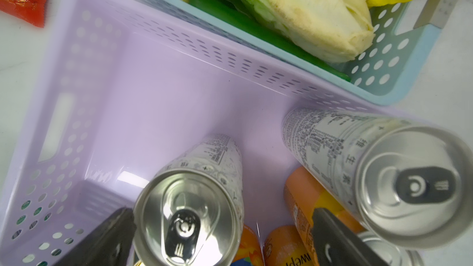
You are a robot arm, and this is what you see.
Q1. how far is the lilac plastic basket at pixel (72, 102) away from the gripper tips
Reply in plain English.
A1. It's 0.198 m.

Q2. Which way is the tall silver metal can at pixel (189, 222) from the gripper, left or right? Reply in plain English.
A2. Left!

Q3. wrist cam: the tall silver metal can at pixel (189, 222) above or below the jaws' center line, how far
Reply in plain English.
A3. A correction of 0.001 m down.

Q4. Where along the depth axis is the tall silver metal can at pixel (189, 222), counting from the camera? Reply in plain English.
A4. About 0.095 m.

